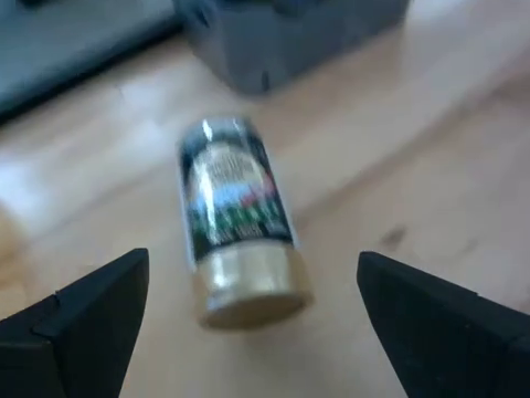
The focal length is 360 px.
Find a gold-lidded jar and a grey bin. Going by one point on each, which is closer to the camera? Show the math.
Gold-lidded jar: pixel (248, 272), depth ≈ 15.9 cm
Grey bin: pixel (261, 40), depth ≈ 24.6 cm
Compare the depths: 15.9 < 24.6
Answer: gold-lidded jar
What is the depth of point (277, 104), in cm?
28.8
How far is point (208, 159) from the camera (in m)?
0.195
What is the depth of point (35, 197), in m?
0.281
